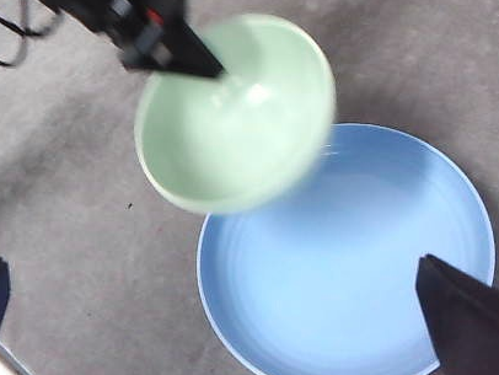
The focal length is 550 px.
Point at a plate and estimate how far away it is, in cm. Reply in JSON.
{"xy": [307, 274], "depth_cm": 39.3}
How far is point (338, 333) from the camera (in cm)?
36.4
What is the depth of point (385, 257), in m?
0.381
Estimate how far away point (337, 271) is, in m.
0.387
